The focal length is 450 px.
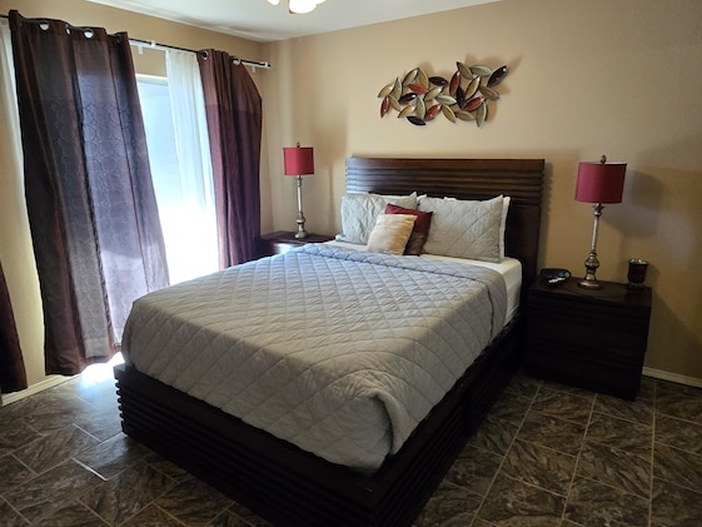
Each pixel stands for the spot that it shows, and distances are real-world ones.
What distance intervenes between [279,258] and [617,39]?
2484mm

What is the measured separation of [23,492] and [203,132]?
103 inches

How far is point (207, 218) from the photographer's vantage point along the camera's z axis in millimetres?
3814

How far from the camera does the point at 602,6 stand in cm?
265

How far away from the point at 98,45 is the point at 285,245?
192 centimetres

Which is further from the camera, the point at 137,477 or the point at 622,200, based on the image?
the point at 622,200

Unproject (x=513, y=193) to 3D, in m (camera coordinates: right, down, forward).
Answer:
(1.12, -0.48, 3.08)

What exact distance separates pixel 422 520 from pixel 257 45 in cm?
394

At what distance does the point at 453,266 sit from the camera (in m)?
2.73

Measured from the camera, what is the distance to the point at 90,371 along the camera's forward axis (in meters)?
3.20

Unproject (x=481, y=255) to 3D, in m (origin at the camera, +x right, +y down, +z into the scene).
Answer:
(0.85, -0.05, 2.95)

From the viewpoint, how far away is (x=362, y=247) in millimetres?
3386

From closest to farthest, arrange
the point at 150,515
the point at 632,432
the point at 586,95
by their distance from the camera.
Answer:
the point at 150,515
the point at 632,432
the point at 586,95

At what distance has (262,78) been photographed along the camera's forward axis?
13.8 feet

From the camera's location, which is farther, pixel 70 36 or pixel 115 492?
pixel 70 36

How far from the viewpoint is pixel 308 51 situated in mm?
3922

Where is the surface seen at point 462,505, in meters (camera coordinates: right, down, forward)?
(0.47, 1.02, 1.93)

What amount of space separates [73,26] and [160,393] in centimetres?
226

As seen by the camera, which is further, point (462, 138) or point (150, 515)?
point (462, 138)

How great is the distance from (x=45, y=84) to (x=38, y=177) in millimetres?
534

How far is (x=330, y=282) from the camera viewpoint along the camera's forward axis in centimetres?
257

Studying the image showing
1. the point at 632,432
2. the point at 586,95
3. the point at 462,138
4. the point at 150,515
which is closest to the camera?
the point at 150,515

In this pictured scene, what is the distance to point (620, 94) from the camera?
2690 millimetres
